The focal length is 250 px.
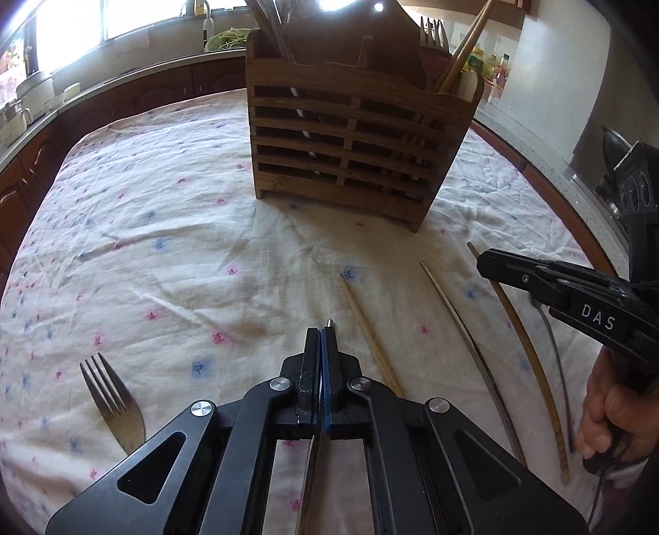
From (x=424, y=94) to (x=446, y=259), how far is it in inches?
4.97

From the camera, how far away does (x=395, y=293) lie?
161mm

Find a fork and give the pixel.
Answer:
[111, 395]

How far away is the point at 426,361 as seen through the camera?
0.14 meters

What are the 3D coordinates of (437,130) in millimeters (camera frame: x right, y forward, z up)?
(77, 131, 89)

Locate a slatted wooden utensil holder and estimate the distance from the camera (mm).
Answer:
[354,140], 151 mm

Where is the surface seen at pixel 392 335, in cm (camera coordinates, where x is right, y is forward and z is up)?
(4.5, 14.4, -3.9)

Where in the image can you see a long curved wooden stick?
(531, 358)

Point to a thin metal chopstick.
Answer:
[329, 323]

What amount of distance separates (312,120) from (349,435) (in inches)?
6.64

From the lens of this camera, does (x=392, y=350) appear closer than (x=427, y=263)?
Yes

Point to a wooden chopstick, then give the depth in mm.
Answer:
(368,331), 142 mm

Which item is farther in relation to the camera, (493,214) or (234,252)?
(493,214)

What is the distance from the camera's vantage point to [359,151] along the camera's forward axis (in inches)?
6.20

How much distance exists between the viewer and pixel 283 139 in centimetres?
15.9

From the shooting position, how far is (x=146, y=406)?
100 mm

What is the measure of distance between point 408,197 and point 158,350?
0.655 feet

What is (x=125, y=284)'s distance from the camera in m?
0.14

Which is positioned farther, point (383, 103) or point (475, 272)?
point (475, 272)

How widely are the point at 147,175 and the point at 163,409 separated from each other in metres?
0.23

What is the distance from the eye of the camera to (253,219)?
0.19 meters

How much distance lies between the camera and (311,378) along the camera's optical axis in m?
0.08
